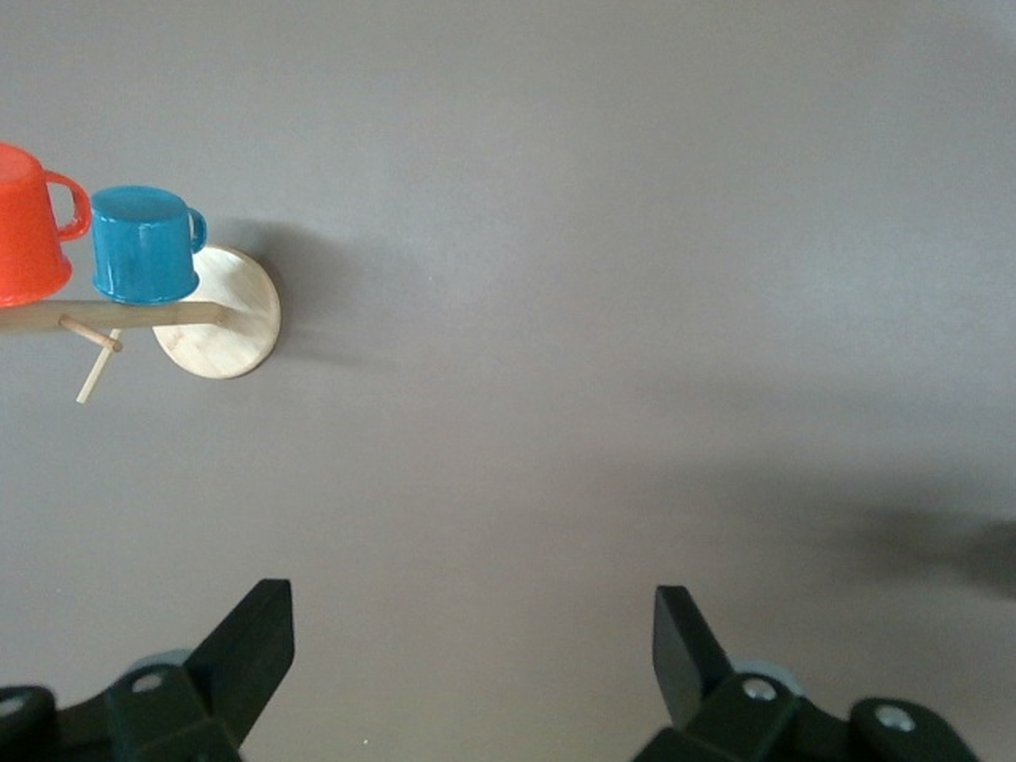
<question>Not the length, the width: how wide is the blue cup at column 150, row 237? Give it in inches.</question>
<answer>Just about 3.3 in.</answer>
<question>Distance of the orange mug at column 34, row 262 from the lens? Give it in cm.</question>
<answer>Depth: 34.5 cm.</answer>
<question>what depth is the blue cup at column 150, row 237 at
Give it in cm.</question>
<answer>It's roughly 45.3 cm from the lens.</answer>
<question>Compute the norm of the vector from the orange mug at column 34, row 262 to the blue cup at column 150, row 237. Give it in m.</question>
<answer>The distance is about 0.115 m.</answer>
